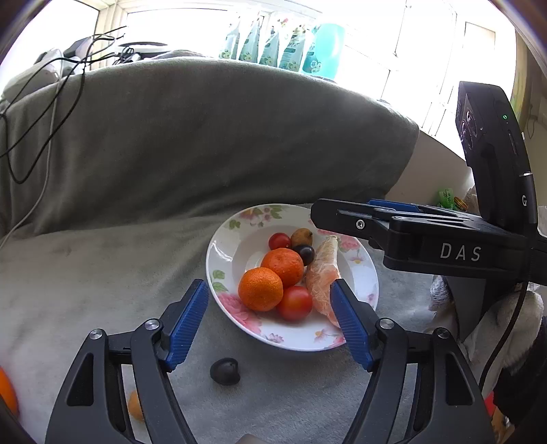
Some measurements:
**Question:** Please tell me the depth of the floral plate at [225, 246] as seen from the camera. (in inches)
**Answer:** 8.1

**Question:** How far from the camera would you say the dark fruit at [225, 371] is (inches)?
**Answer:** 5.0

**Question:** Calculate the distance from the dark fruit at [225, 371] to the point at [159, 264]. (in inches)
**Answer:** 5.0

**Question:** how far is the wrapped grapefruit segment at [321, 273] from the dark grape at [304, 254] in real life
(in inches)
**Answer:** 1.1

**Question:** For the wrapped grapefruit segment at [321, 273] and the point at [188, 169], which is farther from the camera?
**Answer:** point at [188, 169]

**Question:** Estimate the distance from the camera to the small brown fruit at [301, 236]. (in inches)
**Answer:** 9.2

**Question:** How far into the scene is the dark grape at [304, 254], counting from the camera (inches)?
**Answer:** 8.3

